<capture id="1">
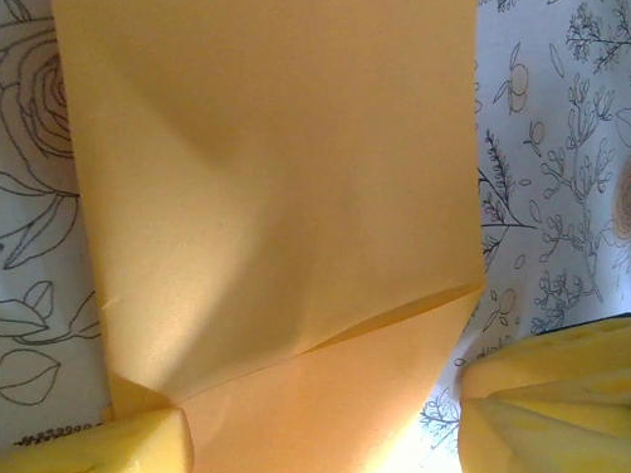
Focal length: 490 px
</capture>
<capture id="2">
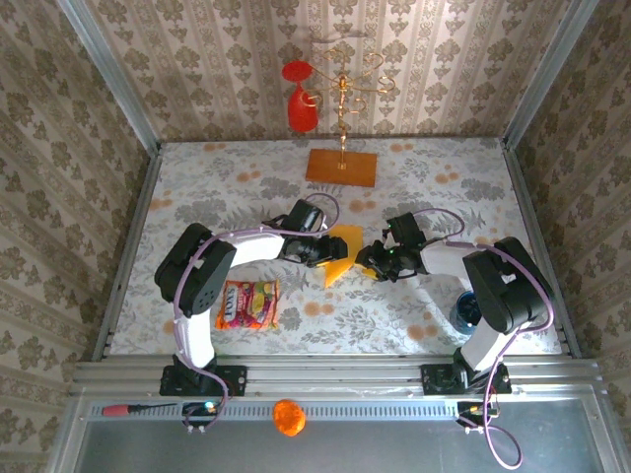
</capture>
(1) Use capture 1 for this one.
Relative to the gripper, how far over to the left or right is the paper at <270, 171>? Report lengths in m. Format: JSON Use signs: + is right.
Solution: {"right_m": -0.010}
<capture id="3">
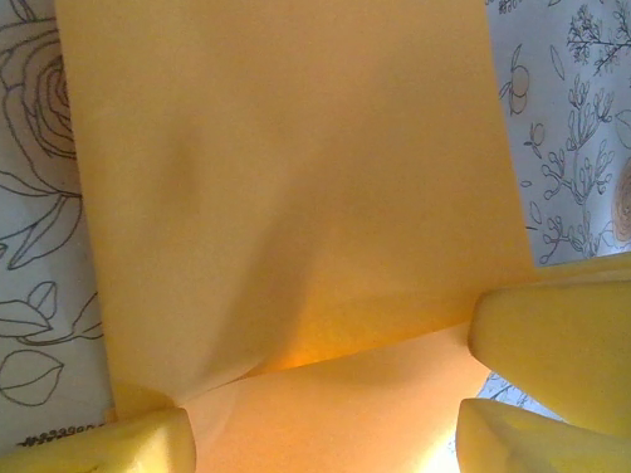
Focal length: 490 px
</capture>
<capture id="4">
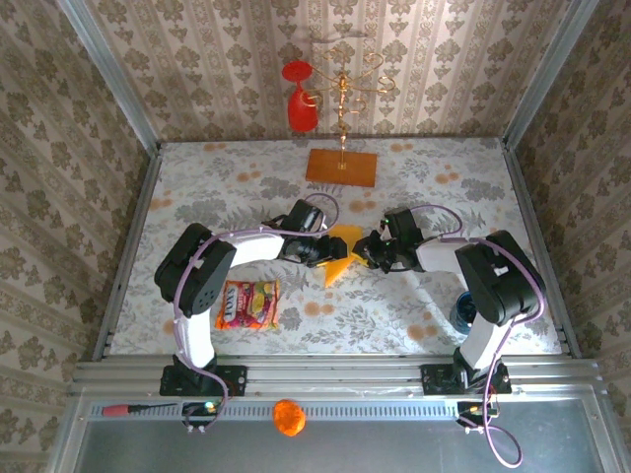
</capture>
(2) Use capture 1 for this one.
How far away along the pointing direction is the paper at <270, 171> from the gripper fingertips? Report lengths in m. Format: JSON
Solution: {"answer_m": 0.019}
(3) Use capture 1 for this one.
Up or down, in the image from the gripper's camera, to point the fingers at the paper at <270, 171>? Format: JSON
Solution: {"answer": "up"}
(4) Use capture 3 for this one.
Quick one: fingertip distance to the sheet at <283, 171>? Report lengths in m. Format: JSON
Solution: {"answer_m": 0.049}
